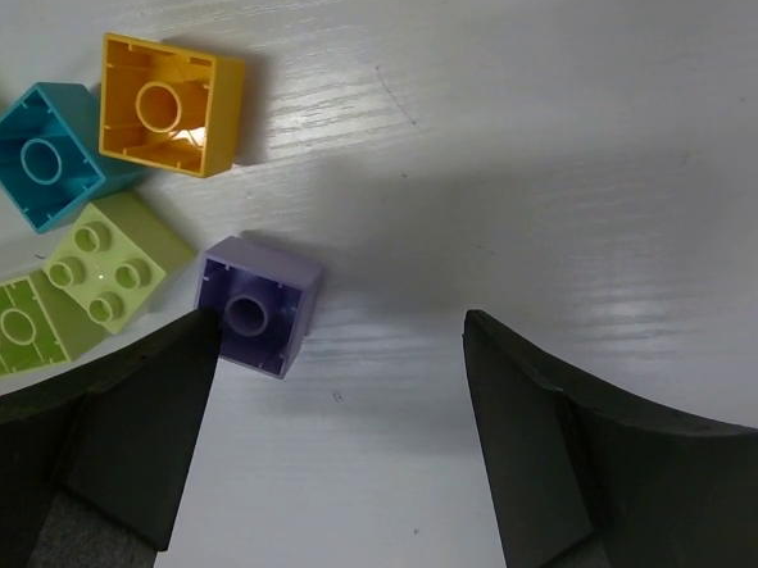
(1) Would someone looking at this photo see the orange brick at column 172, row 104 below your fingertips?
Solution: no
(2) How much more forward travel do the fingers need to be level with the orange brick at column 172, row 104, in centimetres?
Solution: ~3.8 centimetres
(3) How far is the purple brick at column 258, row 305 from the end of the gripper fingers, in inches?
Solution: ~1.0 inches
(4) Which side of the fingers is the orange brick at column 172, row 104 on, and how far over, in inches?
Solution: left 1.8 inches
